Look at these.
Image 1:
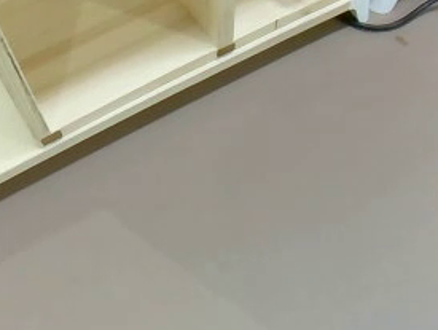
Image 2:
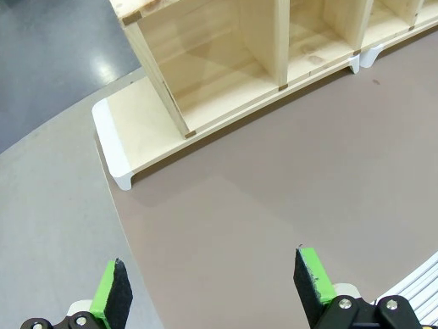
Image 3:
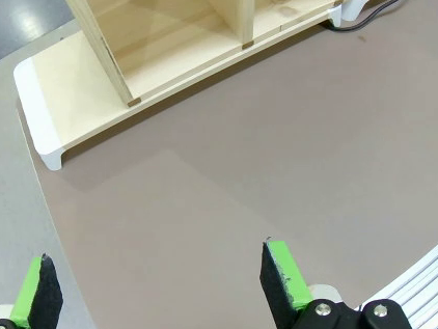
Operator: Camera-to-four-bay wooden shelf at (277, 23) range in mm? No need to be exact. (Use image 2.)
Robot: 406
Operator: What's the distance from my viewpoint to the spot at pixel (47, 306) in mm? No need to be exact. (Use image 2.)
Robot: 1315
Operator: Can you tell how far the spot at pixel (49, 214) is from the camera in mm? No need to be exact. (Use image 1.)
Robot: 553
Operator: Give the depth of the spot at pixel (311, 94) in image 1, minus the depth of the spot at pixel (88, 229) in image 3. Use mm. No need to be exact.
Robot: 90
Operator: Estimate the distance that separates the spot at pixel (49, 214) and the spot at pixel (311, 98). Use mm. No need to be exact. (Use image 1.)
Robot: 300
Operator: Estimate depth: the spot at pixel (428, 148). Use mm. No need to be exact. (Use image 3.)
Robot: 552
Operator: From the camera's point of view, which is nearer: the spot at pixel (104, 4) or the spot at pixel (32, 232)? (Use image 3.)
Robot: spot at pixel (104, 4)
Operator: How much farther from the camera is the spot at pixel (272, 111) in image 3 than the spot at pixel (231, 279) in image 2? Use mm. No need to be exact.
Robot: 84
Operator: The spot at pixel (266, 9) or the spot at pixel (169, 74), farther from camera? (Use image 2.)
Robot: spot at pixel (169, 74)
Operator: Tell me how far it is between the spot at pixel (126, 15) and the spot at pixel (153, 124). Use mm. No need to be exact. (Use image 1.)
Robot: 118
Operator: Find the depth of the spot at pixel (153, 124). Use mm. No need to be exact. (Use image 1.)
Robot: 598
